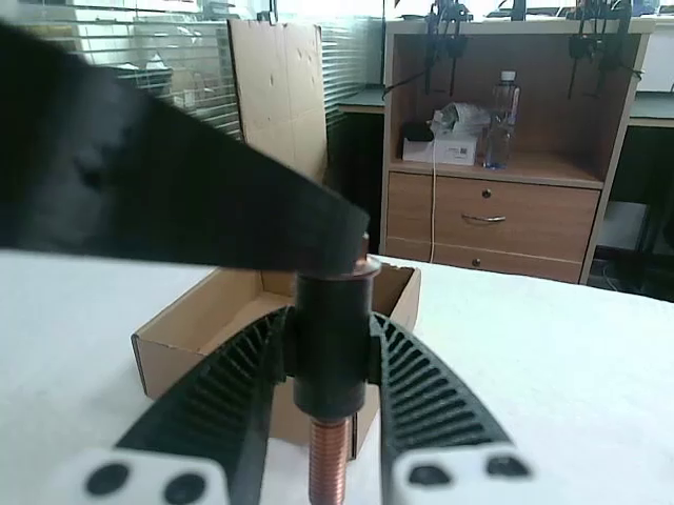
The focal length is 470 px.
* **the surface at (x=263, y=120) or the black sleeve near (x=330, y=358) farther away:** surface at (x=263, y=120)
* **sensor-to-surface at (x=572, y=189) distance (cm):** 153
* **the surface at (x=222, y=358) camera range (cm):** 11
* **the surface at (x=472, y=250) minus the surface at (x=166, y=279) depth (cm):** 124
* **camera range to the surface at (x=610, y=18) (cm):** 128
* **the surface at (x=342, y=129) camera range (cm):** 219
